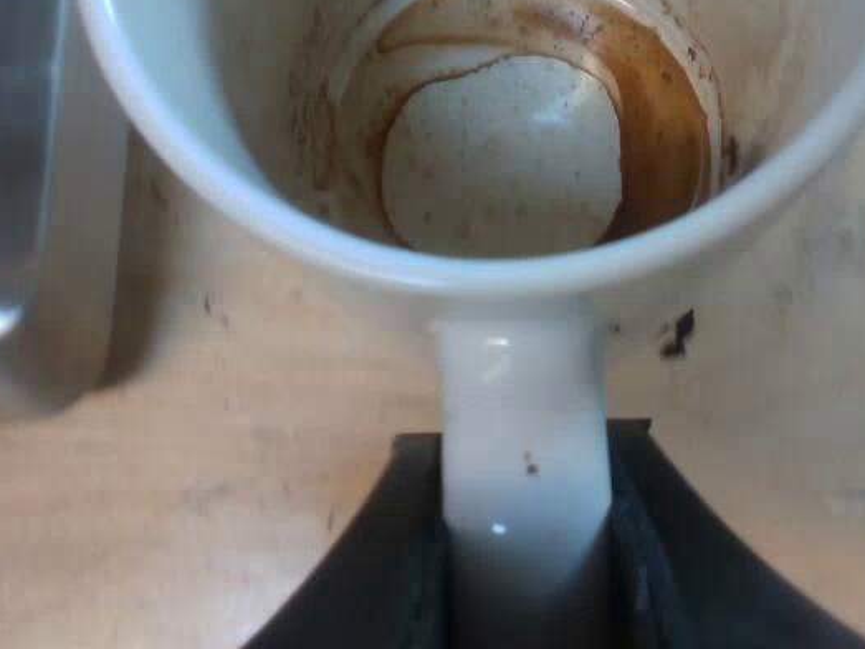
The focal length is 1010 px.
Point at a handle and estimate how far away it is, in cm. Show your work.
Position in the image: (526, 454)
Opposite edges: (444, 486), (609, 479)
Size in the image = √((609 − 444)² + (486 − 479)²) = 165 px
Actual size ≈ 1.5 cm
Distance = focal length × actual size / size in the image = 1010 × 1.5 / 165 = 9.2 cm
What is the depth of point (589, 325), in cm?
10.0
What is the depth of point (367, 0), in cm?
16.0
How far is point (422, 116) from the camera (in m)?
0.18
